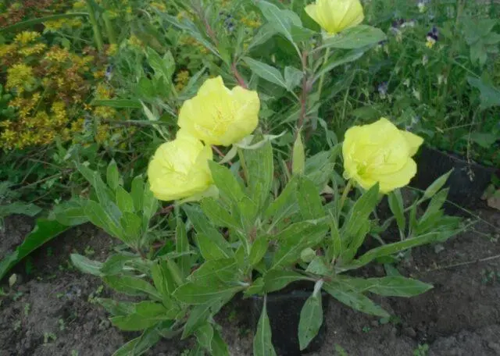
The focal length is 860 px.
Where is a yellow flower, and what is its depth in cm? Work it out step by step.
Location: (220, 113)
Edge pixels: (179, 118), (259, 108)
Span in the image = sqrt((259 - 179)^2 + (118 - 108)^2) = 81 px
True span ≈ 7.1 cm
Depth = focal length * true span / span in the image = 860 * 7.1 / 81 = 75.4 cm
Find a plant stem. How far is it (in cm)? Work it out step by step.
Location: (323, 72)
Edge pixels: (319, 99), (328, 47)
Span in the image = sqrt((328 - 319)^2 + (99 - 47)^2) = 53 px
True span ≈ 6.0 cm
Depth = focal length * true span / span in the image = 860 * 6.0 / 53 = 97.4 cm
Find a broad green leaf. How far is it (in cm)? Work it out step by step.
Location: (398, 286)
Edge pixels: (371, 286), (431, 288)
Span in the image = sqrt((431 - 371)^2 + (288 - 286)^2) = 60 px
True span ≈ 6.1 cm
Depth = focal length * true span / span in the image = 860 * 6.1 / 60 = 87.4 cm
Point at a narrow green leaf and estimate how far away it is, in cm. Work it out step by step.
Location: (354, 299)
Edge pixels: (323, 284), (388, 316)
Span in the image = sqrt((388 - 323)^2 + (316 - 284)^2) = 72 px
True span ≈ 7.3 cm
Depth = focal length * true span / span in the image = 860 * 7.3 / 72 = 87.2 cm
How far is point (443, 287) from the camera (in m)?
1.088
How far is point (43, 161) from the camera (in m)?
1.259
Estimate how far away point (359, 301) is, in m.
0.863
